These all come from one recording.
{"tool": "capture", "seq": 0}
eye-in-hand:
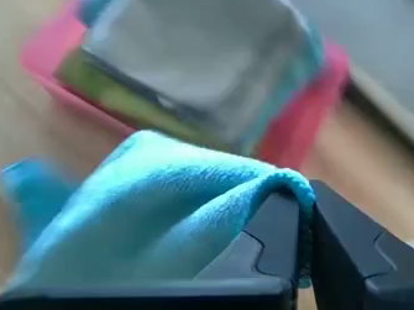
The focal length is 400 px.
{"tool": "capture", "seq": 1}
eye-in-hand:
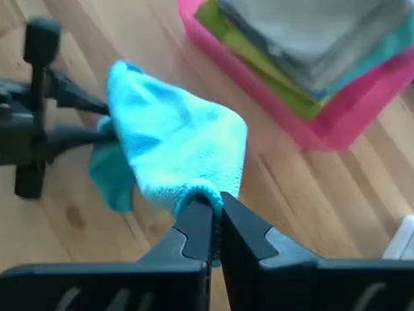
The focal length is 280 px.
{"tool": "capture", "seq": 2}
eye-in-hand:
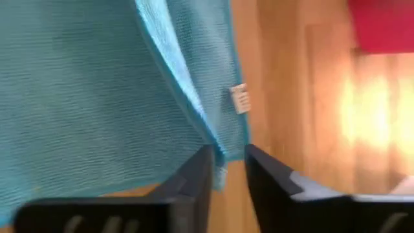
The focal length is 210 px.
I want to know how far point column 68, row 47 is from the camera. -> 129 mm from the camera.
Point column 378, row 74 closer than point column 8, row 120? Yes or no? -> no
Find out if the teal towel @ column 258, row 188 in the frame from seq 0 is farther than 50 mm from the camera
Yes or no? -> yes
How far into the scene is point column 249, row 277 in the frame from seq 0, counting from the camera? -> 60 mm, roughly.
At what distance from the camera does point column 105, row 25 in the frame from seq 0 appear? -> Roughly 354 mm from the viewpoint.
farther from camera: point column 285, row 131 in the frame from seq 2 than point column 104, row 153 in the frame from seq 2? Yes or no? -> yes
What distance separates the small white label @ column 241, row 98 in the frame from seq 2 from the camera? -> About 167 mm.
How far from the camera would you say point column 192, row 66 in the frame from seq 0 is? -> That's 350 mm.
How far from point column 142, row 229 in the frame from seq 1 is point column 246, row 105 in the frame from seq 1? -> ~209 mm
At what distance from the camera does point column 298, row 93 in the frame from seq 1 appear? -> Point column 298, row 93 in the frame from seq 1 sits about 333 mm away.
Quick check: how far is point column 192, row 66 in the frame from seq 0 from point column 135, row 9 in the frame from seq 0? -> The distance is about 71 mm.
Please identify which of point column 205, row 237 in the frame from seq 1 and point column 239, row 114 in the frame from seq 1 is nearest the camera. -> The closer one is point column 205, row 237 in the frame from seq 1.
